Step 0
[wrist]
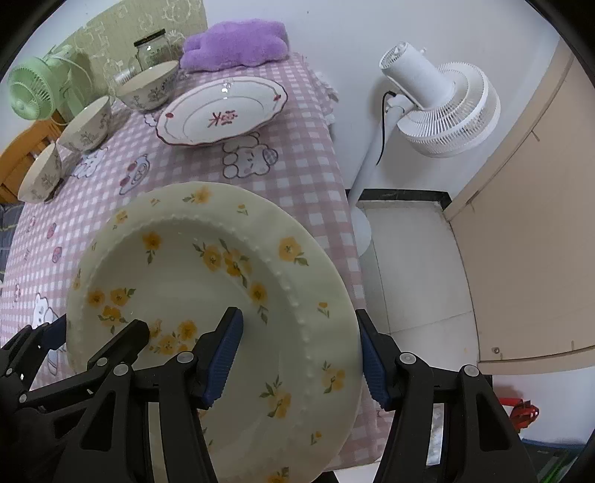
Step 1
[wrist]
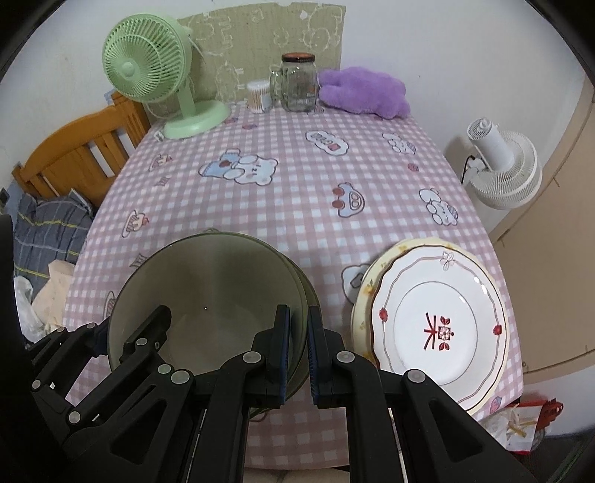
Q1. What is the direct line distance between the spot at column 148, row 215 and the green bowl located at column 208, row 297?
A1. 24.2 centimeters

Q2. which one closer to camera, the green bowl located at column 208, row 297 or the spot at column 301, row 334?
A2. The spot at column 301, row 334

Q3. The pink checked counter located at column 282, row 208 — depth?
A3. 30.7 centimeters

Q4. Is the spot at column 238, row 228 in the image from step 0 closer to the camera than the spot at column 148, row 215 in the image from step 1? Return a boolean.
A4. True

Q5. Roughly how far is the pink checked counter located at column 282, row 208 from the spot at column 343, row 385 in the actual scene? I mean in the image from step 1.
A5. 26.5 centimeters

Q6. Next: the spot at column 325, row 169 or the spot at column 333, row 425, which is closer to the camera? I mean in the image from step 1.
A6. The spot at column 333, row 425

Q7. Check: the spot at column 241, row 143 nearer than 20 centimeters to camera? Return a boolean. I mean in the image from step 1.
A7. False

